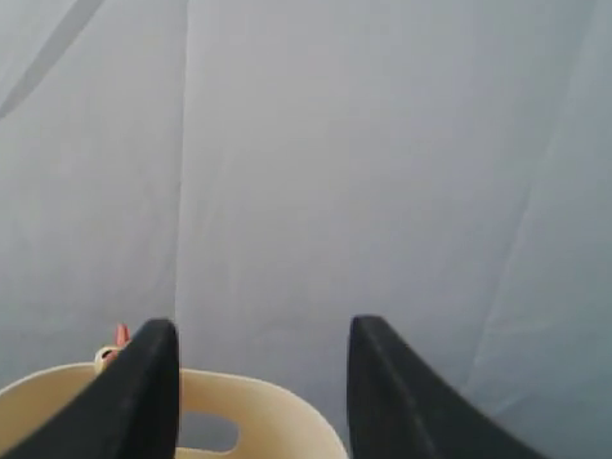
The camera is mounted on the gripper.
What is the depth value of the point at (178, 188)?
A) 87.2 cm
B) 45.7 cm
B
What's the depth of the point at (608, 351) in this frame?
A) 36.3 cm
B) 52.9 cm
B
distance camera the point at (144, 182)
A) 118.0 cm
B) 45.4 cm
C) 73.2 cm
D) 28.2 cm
B
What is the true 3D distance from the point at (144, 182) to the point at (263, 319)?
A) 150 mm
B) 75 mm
A
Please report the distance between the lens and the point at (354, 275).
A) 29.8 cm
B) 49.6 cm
B
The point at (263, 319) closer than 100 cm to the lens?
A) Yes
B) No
A
